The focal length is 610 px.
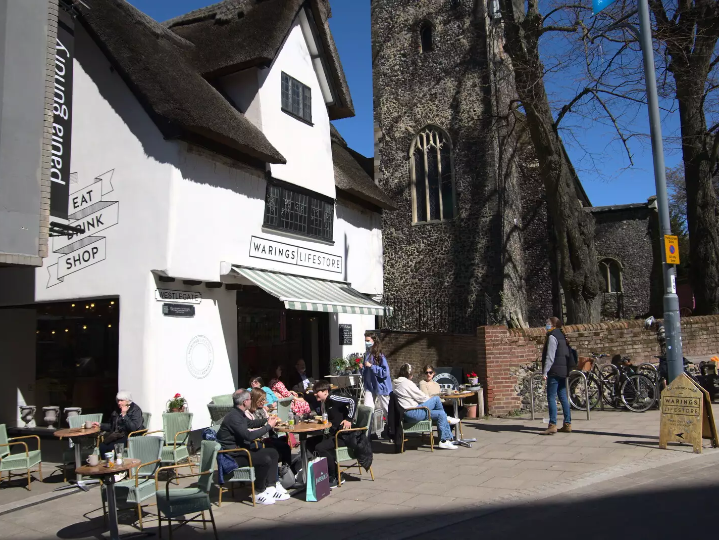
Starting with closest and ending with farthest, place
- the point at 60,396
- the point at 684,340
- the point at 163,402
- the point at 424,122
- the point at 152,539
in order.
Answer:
the point at 152,539
the point at 163,402
the point at 60,396
the point at 684,340
the point at 424,122

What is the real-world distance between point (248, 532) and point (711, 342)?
13874mm

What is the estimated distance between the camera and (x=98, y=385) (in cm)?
1071

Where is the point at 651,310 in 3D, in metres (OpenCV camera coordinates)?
(12.70, 1.74, 26.77)

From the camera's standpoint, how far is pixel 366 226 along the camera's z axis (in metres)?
16.8

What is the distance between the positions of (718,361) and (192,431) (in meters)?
10.6

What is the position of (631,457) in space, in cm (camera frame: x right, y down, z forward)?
(357, 246, 807)

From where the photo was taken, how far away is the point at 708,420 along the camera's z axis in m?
8.53

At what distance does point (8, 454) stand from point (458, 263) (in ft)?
60.2

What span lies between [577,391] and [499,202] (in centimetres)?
1237

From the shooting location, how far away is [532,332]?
1301cm

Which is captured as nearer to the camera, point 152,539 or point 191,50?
point 152,539

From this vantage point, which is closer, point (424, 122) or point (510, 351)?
point (510, 351)

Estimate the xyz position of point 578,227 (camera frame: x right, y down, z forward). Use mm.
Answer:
(5708, -1098, 15990)

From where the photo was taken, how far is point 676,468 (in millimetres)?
7492

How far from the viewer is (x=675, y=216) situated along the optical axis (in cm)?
4175

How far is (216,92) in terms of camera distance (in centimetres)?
1187

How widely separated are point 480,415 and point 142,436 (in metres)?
7.40

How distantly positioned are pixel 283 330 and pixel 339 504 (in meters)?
7.20

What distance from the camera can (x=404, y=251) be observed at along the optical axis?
1006 inches

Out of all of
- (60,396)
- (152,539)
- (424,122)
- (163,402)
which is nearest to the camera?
(152,539)

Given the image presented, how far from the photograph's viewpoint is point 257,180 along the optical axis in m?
12.0

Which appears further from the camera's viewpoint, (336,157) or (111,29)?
(336,157)
